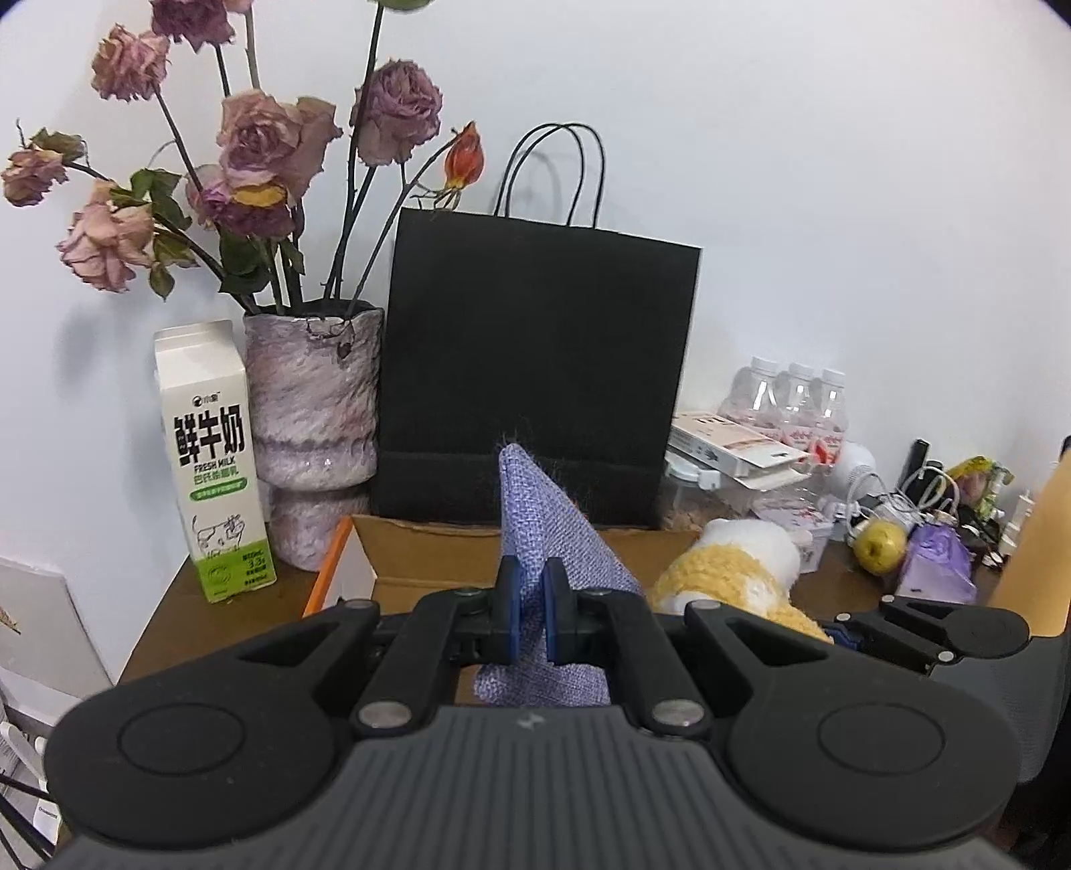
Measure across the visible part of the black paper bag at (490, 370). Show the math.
Real size ≈ 25.0 cm
Opposite edges: (381, 359), (679, 389)
Size in the image = √((679 − 381)² + (389 − 359)²) = 300 px
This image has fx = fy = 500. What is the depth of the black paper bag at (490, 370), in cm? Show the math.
Depth = focal length × real size ÷ size in the image = 500 × 25.0 ÷ 300 = 41.7 cm
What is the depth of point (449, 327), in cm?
38.3
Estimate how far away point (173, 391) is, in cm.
29.3
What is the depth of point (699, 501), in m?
0.48
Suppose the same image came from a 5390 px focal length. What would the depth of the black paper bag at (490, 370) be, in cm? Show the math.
Depth = focal length × real size ÷ size in the image = 5390 × 25.0 ÷ 300 = 449.2 cm
